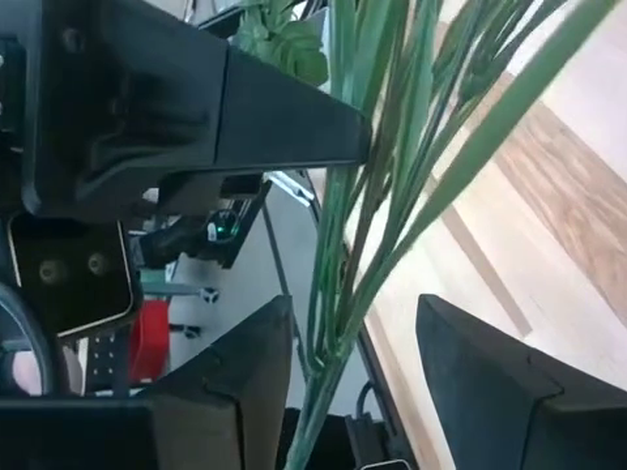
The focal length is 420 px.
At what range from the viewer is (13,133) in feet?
0.338

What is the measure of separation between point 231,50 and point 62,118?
0.140ft

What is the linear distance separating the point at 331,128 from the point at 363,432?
0.295m

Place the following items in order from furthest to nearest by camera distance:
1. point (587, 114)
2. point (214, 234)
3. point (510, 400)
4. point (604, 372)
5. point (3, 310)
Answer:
point (214, 234) > point (587, 114) > point (604, 372) > point (3, 310) > point (510, 400)

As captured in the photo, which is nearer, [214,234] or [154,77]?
[154,77]

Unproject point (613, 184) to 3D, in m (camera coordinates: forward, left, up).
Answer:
(0.222, -0.159, 0.027)

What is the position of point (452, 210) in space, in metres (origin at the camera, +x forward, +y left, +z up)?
(0.317, -0.104, 0.018)

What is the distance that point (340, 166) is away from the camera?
10.4 centimetres

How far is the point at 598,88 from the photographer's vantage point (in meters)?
0.234

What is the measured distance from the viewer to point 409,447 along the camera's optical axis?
1.076 ft

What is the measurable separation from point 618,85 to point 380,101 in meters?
0.196

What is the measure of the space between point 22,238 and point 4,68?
0.178ft

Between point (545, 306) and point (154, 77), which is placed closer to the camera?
point (154, 77)

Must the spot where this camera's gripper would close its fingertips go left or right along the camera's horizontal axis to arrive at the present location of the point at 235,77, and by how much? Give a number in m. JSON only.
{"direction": "left", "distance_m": 0.030}

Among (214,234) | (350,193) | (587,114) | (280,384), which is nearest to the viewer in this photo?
(280,384)

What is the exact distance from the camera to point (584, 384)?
60 mm

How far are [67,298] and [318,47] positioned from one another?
0.309m

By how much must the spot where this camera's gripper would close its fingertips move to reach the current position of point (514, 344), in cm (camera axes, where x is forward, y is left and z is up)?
(-3.5, -2.4, 0.0)

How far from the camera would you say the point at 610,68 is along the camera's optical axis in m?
0.230

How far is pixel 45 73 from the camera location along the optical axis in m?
0.094

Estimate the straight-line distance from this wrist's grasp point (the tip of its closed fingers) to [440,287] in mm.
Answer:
227

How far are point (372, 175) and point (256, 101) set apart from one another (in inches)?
1.31

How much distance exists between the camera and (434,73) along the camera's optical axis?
0.112m

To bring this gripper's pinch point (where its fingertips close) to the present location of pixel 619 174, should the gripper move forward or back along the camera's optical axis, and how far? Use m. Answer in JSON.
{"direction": "forward", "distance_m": 0.111}

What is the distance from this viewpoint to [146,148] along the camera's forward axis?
0.354 ft

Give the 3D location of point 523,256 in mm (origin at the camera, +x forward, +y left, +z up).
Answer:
(263, -131, -13)
